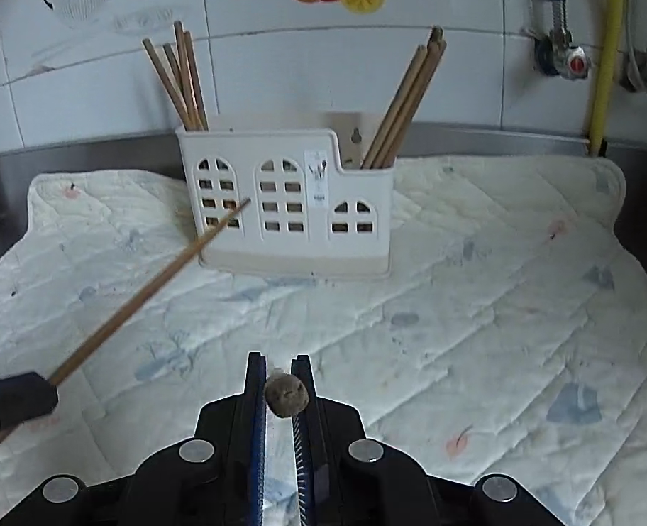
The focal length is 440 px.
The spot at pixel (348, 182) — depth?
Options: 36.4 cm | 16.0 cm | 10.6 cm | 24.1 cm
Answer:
36.4 cm
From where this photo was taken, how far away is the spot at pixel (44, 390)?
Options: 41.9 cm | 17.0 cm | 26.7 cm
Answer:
17.0 cm
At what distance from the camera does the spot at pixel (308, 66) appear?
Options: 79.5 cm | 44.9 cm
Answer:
44.9 cm
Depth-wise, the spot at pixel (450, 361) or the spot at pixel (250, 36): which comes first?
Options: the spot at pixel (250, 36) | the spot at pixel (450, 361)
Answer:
the spot at pixel (450, 361)
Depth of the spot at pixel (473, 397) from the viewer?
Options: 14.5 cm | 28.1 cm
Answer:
28.1 cm
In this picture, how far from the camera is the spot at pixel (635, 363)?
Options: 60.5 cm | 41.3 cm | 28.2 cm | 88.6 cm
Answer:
28.2 cm
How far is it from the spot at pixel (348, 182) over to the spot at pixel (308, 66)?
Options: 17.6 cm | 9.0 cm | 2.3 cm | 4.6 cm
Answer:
17.6 cm
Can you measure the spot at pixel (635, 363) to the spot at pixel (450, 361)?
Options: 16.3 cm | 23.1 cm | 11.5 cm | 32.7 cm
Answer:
16.3 cm
